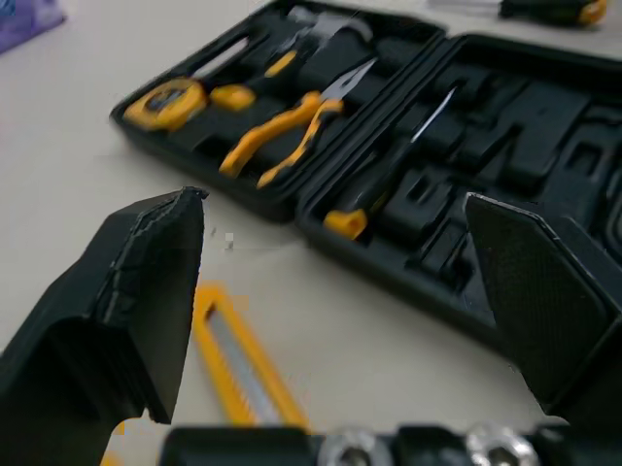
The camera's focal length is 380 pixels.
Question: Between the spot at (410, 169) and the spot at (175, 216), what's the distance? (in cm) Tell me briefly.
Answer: Going straight from the spot at (410, 169) to the spot at (175, 216) covers 19.3 centimeters.

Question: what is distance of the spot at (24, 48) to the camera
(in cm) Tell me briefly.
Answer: Looking through the camera, the spot at (24, 48) is about 49.1 centimeters away.

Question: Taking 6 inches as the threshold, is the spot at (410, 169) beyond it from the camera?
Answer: yes

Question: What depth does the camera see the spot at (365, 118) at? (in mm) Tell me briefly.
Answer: From the lens, the spot at (365, 118) is about 263 millimeters away.

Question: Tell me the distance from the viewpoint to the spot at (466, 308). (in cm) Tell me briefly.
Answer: The range from the camera to the spot at (466, 308) is 17.1 centimeters.

